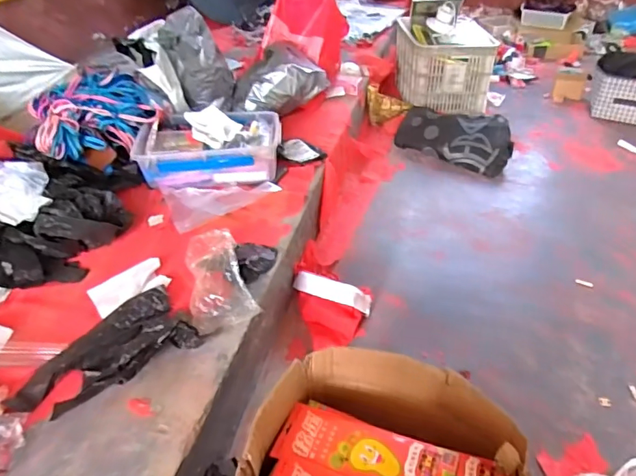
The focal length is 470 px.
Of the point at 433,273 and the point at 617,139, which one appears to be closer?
the point at 433,273

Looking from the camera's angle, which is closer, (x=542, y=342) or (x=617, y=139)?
(x=542, y=342)

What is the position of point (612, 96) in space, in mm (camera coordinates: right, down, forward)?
(1270, -612, 1932)

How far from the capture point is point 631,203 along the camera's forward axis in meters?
1.499

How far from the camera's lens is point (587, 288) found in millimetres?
1180

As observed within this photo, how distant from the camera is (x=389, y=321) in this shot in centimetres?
112.1

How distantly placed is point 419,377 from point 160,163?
2.970 feet

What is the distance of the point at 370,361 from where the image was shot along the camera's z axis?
0.737 m

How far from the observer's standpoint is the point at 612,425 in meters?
0.884

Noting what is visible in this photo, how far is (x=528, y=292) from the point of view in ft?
3.849

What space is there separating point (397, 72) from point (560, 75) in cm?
80.6

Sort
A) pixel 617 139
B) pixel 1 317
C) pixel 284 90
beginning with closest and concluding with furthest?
pixel 1 317 < pixel 284 90 < pixel 617 139

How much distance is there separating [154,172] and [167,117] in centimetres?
25.8

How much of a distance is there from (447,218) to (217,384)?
0.935 metres

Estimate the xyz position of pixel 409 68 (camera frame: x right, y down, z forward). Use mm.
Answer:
(411, -759, 2074)

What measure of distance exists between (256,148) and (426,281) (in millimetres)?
573

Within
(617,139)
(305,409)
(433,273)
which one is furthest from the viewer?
(617,139)

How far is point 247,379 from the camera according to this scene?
37.06 inches

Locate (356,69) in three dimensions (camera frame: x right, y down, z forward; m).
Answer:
(0.165, -0.708, 1.959)

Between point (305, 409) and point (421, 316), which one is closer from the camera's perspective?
point (305, 409)

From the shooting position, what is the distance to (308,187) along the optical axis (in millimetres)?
1300

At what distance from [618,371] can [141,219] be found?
1144 mm

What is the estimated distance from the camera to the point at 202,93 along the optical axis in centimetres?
153.2
